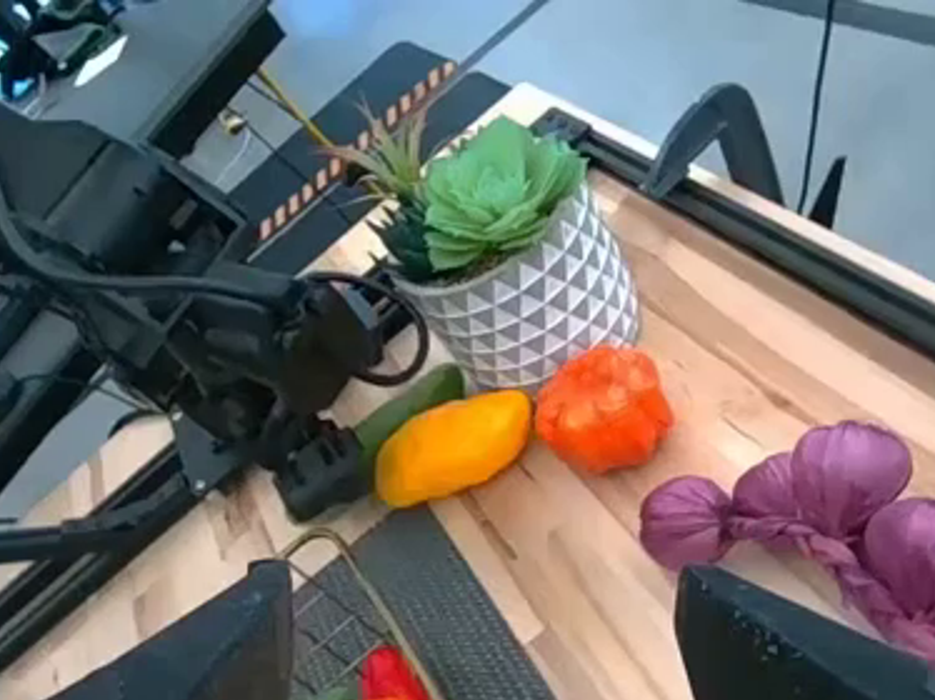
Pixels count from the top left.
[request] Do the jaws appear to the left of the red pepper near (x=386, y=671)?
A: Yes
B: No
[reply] B: No
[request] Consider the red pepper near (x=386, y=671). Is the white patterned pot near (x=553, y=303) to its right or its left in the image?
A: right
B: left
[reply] A: right
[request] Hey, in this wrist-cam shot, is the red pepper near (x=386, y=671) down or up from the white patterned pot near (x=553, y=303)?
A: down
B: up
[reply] A: down
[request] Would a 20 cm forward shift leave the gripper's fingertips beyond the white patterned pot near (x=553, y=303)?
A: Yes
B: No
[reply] B: No
